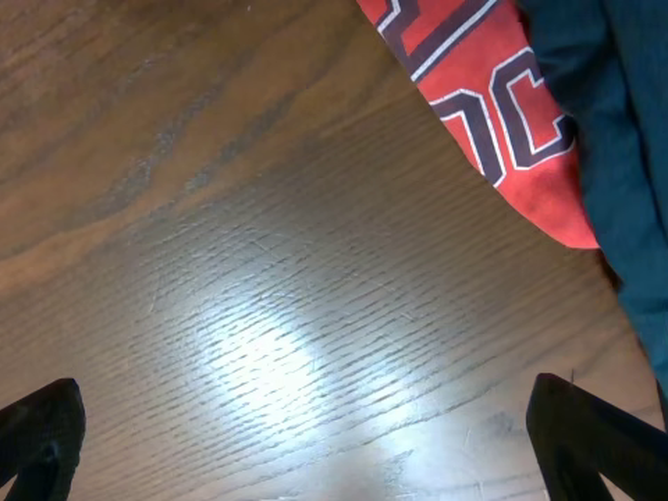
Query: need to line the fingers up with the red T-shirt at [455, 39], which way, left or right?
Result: Right.
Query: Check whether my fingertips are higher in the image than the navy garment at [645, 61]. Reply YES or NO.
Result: NO.
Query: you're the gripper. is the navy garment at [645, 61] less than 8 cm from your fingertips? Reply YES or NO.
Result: NO.
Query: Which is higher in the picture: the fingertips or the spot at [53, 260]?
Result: The spot at [53, 260].
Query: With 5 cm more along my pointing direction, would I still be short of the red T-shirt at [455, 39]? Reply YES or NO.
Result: YES.
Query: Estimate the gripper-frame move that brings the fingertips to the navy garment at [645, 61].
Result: Right 11.9 cm, up 6.6 cm, forward 9.8 cm.
